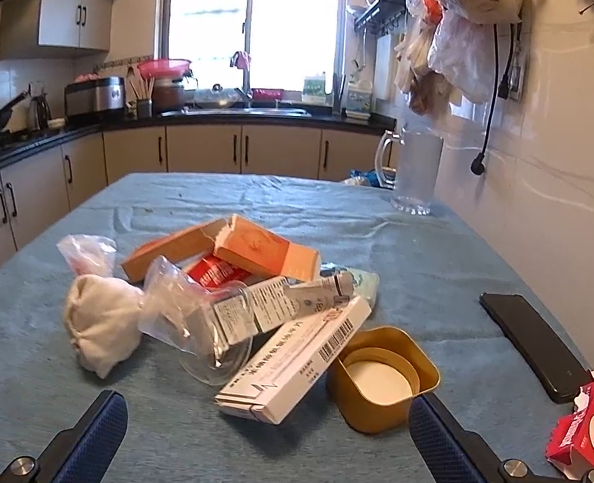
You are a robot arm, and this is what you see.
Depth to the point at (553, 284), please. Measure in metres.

The depth is 0.483 m.

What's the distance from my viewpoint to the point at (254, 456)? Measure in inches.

6.3 in or so.

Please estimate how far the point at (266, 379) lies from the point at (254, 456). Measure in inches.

About 1.8 in, straight-line.

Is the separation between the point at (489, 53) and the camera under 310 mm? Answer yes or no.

no

